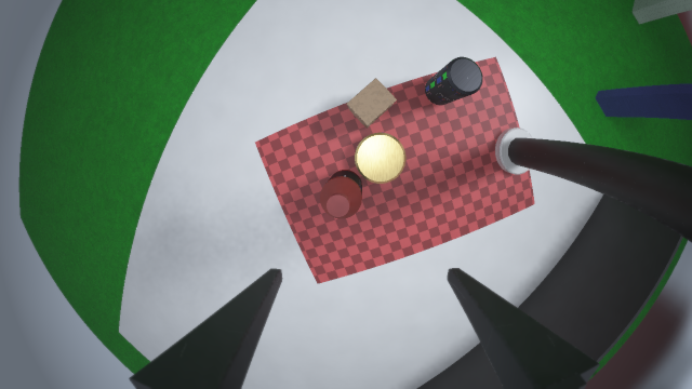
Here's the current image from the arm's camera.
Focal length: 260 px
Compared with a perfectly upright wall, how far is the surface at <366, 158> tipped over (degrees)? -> 90°
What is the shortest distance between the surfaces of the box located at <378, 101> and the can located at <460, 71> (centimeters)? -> 7 cm
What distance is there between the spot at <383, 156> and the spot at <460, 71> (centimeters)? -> 18 cm
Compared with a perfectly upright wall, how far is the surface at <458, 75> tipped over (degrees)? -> 90°
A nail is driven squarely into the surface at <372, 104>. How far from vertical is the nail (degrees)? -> 0°
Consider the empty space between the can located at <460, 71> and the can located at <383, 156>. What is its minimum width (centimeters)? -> 9 cm
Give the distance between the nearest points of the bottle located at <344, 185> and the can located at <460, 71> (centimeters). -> 19 cm
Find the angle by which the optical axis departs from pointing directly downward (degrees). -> 13°
